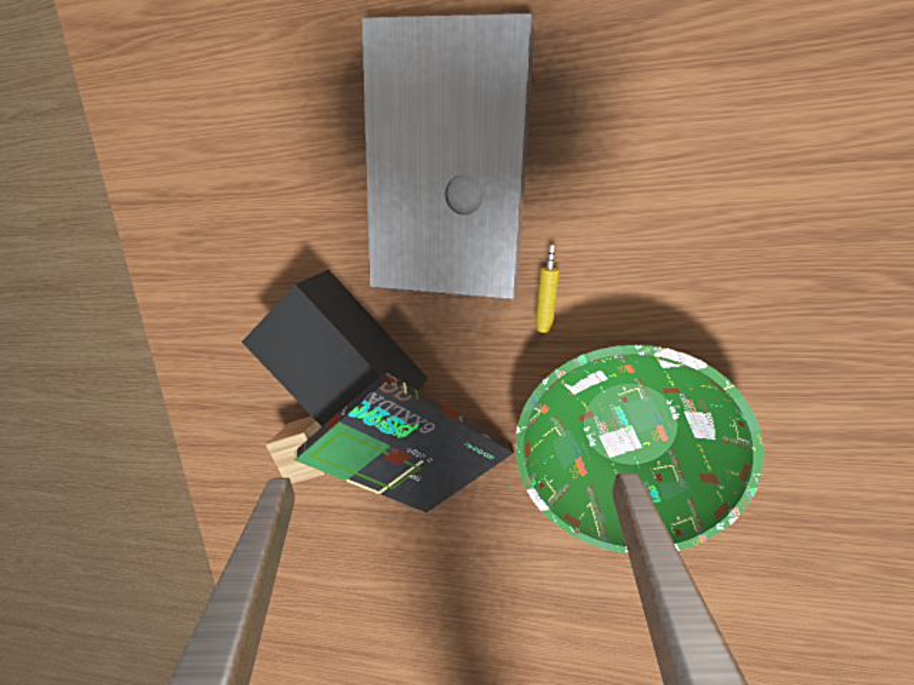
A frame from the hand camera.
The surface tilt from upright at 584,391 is 48°.
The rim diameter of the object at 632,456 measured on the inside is 11.7cm.
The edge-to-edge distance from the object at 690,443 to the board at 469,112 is 4.6cm.
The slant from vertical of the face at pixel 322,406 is 90°.
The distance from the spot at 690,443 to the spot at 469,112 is 22.0cm.
